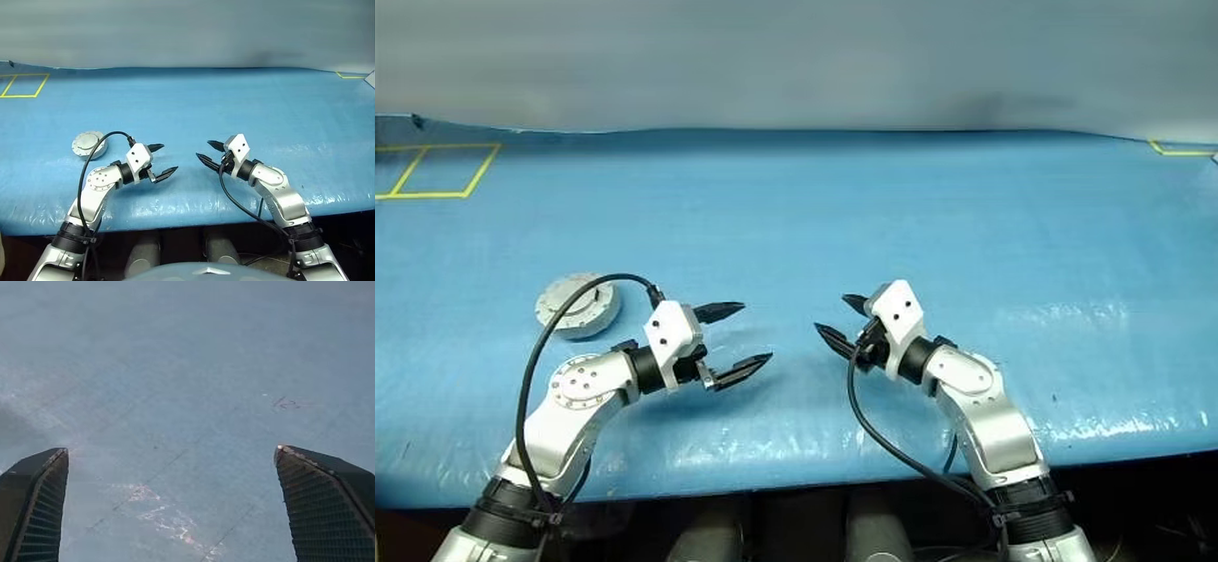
Measured in 3D, the distance from the spot at <230, 370> to the spot at <67, 438> is 4.6 inches.
Measured in 3D, the distance from the spot at <30, 418> to the spot at <17, 516> is 7.2 inches.
Measured in 3D, the distance from the spot at <143, 366> to the spot at <304, 437> is 4.4 inches.
